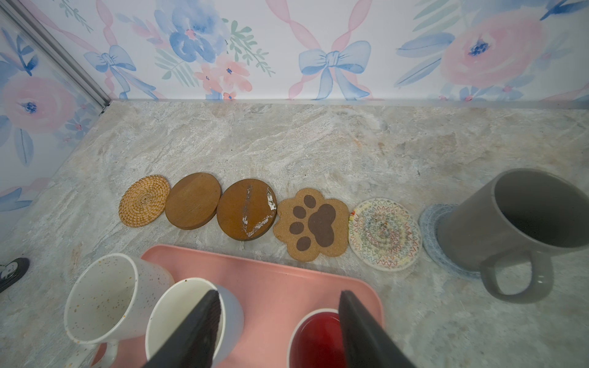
How should the gripper move sideways to get away from the grey mug at 497,229: to the left or to the right? Answer in JSON. -> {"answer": "left"}
If I nudge the gripper to the left, will it move away from the light-blue coaster at 429,223? Answer in JSON. -> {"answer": true}
Along the gripper's pointing axis, does a displacement of 10in leave the fingertips short of the plane level with the light-blue coaster at 429,223? Answer in JSON. -> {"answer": false}
Is the light-blue coaster at 429,223 farther from or closer to the camera than the grey mug at 497,229? State which. Answer in JSON. -> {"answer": "farther"}
